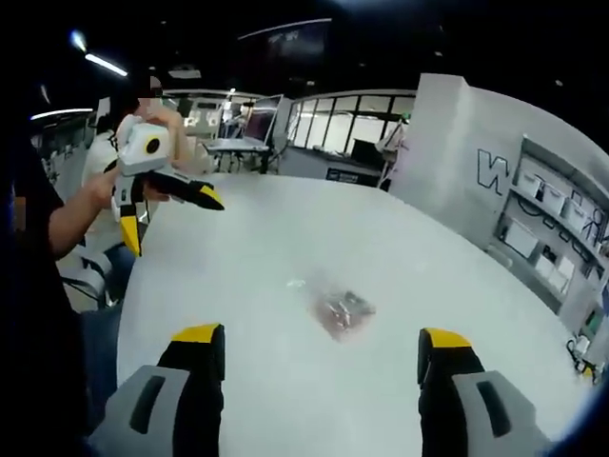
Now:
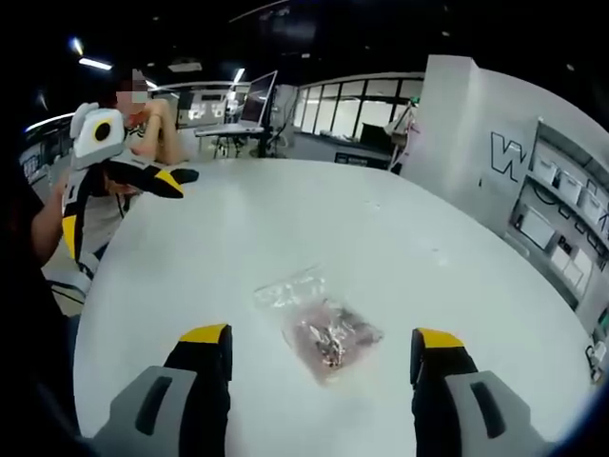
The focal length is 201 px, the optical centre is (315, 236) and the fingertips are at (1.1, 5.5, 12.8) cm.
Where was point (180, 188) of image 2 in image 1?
[222, 202]
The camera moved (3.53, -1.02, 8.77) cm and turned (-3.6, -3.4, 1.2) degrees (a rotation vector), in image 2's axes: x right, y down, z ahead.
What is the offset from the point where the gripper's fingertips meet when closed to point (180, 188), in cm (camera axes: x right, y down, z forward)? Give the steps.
In image 1: (222, 202)
Lens distortion: too large to triangulate
Depth ≈ 21.6 cm
Right of the camera ≈ -17.8 cm
Down from the camera ≈ -6.4 cm
Offset = (right, down, depth) - fingertips = (-17.8, -6.4, 21.6) - (1.1, 5.5, 12.8) = (-18.9, -11.9, 8.8) cm
Between the fingers? no
